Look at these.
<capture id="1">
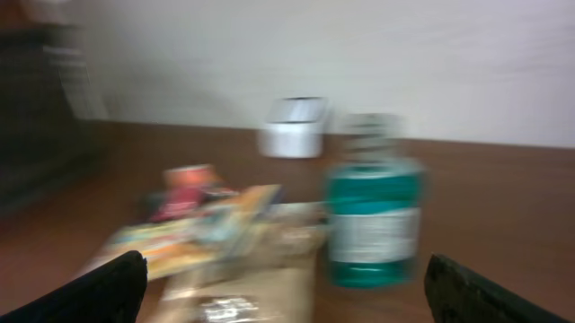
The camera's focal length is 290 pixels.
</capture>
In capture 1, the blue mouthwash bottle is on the right.
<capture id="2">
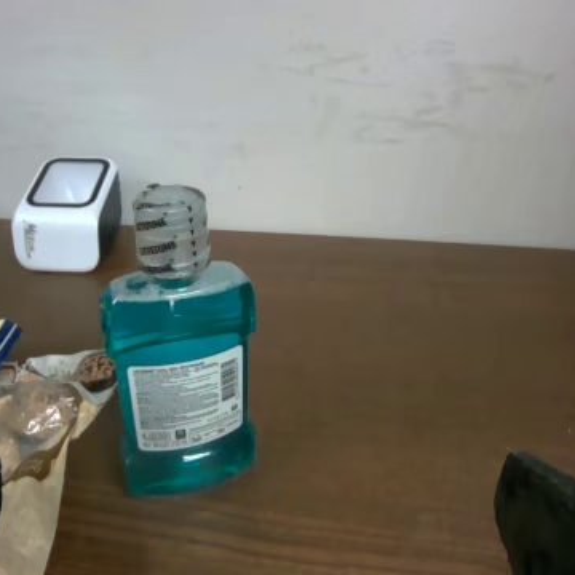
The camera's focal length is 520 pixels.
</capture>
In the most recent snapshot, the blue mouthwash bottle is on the left.
